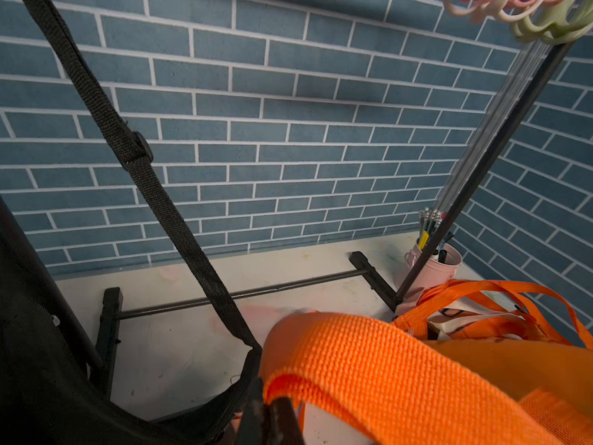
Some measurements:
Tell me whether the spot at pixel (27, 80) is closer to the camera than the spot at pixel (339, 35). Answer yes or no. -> yes
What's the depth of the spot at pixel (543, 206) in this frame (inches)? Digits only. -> 26.5
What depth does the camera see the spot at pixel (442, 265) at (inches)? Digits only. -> 21.8
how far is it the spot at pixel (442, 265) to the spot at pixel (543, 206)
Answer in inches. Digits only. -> 13.0
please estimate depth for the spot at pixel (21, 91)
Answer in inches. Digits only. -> 12.6
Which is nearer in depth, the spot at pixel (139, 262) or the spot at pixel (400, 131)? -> spot at pixel (139, 262)
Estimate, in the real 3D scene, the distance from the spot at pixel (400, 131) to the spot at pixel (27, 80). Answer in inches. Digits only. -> 28.2
